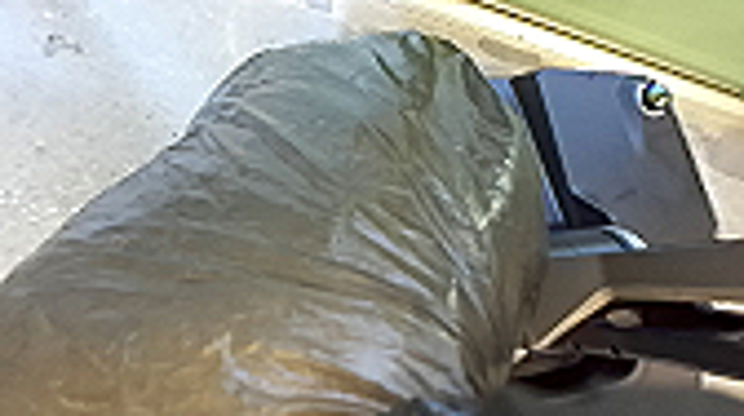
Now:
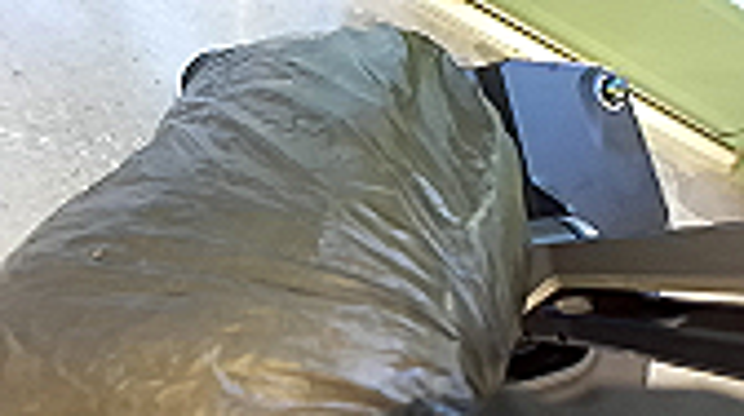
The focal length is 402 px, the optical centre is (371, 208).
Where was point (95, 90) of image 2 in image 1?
[116, 153]
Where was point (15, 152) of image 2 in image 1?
[52, 227]
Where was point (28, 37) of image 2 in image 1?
[46, 112]
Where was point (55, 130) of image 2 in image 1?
[85, 199]
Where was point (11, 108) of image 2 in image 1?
[40, 184]
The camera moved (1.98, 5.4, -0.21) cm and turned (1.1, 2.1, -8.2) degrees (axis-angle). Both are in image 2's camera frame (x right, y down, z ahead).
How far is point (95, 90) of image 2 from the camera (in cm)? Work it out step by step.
Match in image 1: (116, 153)
Lens distortion: small
Without the rotation = (116, 153) rotated by (-1.1, -2.1, 8.2) degrees = (106, 122)
Shift in y = 122 − 90 = 32 px
Pixels from centre = 122 − 208 = -86 px
Depth = (focal length × move down − pixels from centre × move ahead) ÷ shift = (402 × 5.4 − (-86) × (-0.21)) ÷ 32 = (2170.8 − 18.06) ÷ 32 = 2152.74 ÷ 32 = 67.3 cm
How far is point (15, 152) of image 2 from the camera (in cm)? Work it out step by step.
Match in image 1: (52, 227)
Lens distortion: small
Without the rotation = (52, 227) rotated by (-1.1, -2.1, 8.2) degrees = (27, 187)
Shift in y = 187 − 152 = 35 px
Pixels from centre = 187 − 208 = -21 px
Depth = (focal length × move down − pixels from centre × move ahead) ÷ shift = (402 × 5.4 − (-21) × (-0.21)) ÷ 35 = (2170.8 − 4.41) ÷ 35 = 2166.39 ÷ 35 = 61.9 cm
